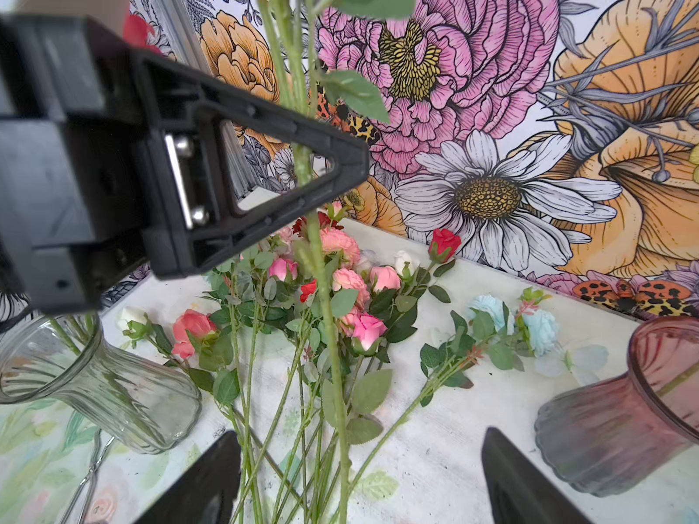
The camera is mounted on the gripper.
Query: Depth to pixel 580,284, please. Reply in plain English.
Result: Pixel 580,284 sits about 49.8 cm away.
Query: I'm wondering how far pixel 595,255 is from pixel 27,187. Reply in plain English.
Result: I get 60.3 cm.
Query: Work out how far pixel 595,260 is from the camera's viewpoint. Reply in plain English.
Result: Its depth is about 45.8 cm.
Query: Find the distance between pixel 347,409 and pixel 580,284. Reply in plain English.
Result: Close to 44.7 cm.
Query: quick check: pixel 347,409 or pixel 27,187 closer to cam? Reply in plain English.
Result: It looks like pixel 27,187 is nearer.
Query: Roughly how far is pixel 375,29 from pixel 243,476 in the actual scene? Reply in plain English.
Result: It comes to 59.7 cm.
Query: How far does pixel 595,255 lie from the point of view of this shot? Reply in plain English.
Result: The camera is 45.2 cm from pixel 595,255.
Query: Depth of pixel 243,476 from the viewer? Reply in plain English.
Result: It's roughly 37.7 cm from the lens.
